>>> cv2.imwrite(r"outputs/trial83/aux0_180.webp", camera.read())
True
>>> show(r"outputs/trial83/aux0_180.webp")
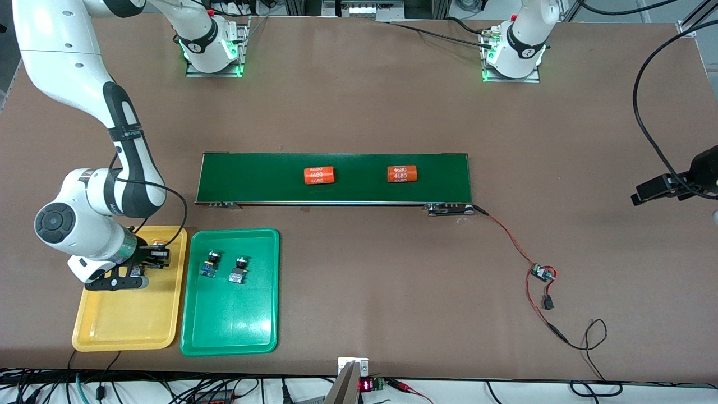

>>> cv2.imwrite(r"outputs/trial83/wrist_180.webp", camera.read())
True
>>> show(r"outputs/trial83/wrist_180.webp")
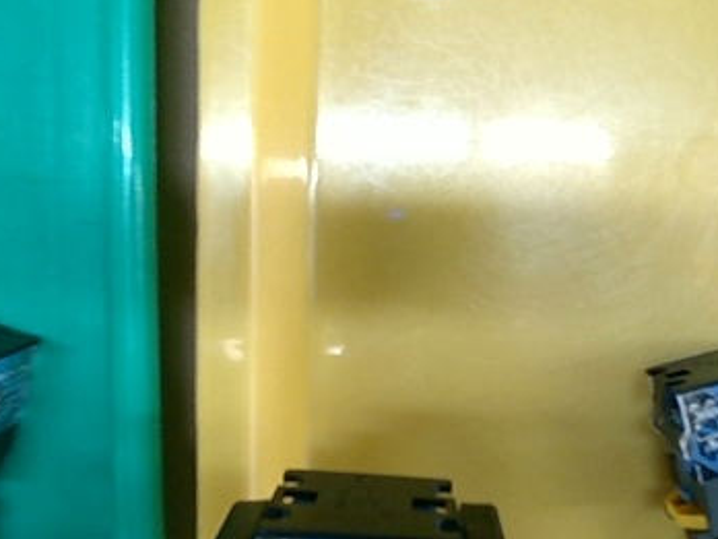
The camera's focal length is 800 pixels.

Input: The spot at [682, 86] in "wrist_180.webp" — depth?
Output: Measured from the camera, the spot at [682, 86] in "wrist_180.webp" is 21.1 cm away.
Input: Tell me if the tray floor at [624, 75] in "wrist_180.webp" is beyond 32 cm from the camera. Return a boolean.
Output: false
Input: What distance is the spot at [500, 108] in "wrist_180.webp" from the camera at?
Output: The z-distance from the camera to the spot at [500, 108] in "wrist_180.webp" is 21.4 cm.
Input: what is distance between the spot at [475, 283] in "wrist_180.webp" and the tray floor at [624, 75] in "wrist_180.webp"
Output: A string stretched from the spot at [475, 283] in "wrist_180.webp" to the tray floor at [624, 75] in "wrist_180.webp" would measure 7.0 cm.
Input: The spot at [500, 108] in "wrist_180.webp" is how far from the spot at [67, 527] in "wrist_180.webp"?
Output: Measured in 3D, the distance from the spot at [67, 527] in "wrist_180.webp" to the spot at [500, 108] in "wrist_180.webp" is 16.9 cm.
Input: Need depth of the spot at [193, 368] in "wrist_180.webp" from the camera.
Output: The spot at [193, 368] in "wrist_180.webp" lies at roughly 21.8 cm from the camera.
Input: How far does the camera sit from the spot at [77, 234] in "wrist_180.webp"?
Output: Along the camera's viewing axis, the spot at [77, 234] in "wrist_180.webp" is 22.4 cm out.
